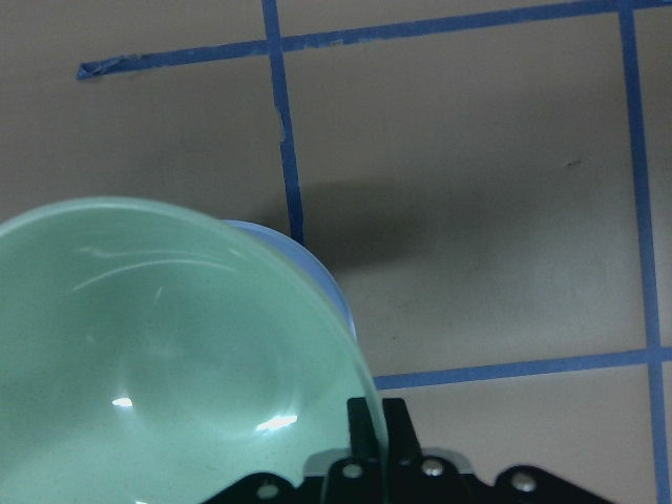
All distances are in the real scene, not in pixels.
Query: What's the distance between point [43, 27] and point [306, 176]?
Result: 20.9 cm
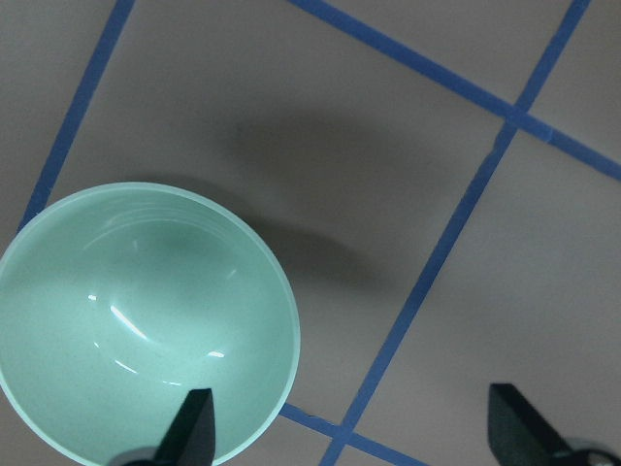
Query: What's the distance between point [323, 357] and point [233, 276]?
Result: 8.0 cm
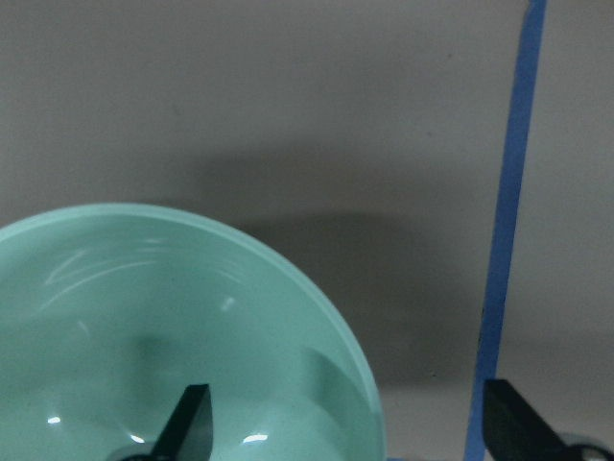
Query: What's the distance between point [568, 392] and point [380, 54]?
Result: 17.2 cm
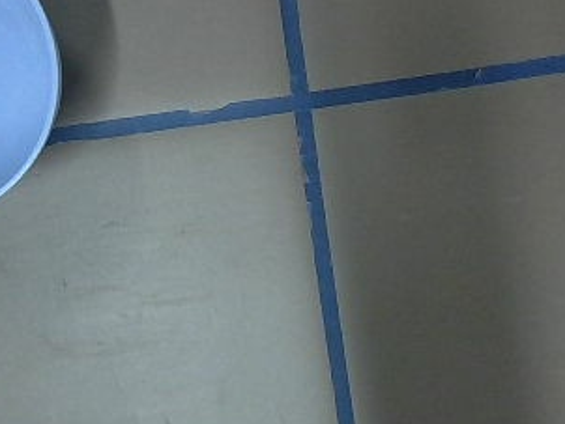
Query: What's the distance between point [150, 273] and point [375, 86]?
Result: 16.9 cm
